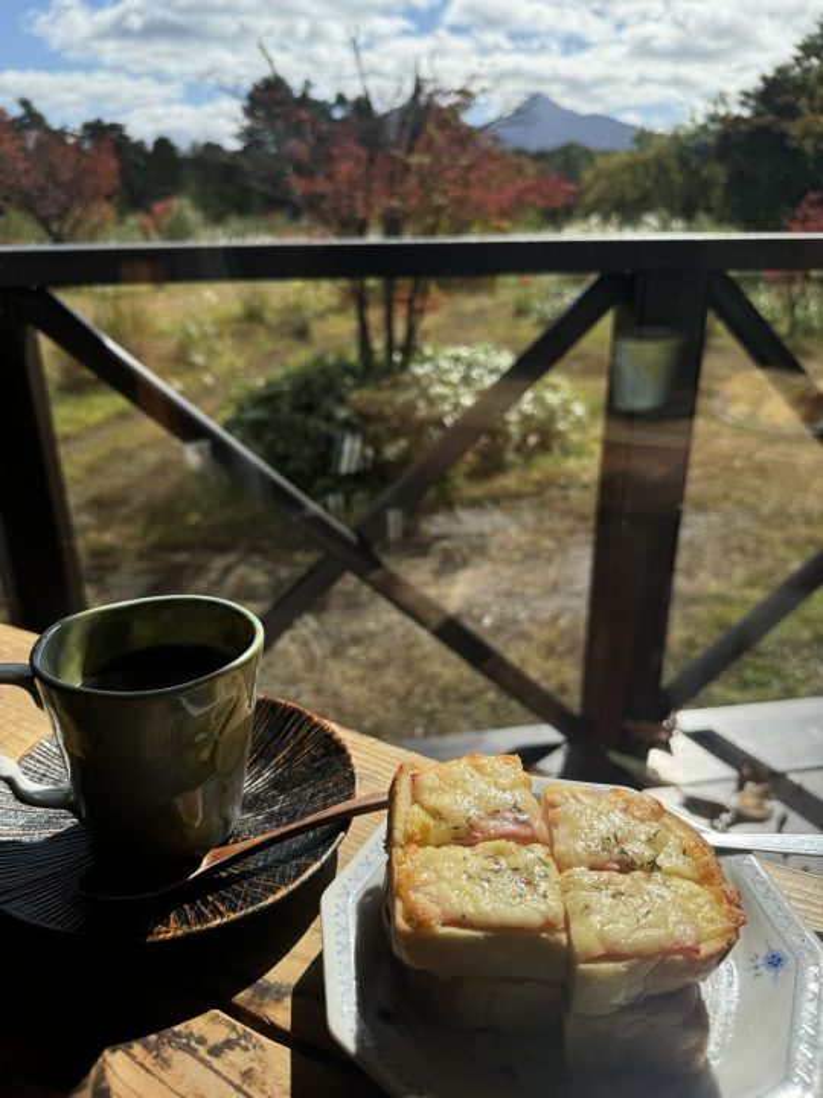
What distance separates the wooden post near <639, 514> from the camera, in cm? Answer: 157.6 cm
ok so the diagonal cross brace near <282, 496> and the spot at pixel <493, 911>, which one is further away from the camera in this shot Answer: the diagonal cross brace near <282, 496>
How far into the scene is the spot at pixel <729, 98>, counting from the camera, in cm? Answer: 172.2 cm
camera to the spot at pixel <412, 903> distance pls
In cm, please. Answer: 63.2 cm
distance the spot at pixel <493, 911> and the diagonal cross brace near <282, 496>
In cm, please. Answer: 110.9 cm
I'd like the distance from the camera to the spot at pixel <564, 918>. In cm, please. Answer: 62.3 cm
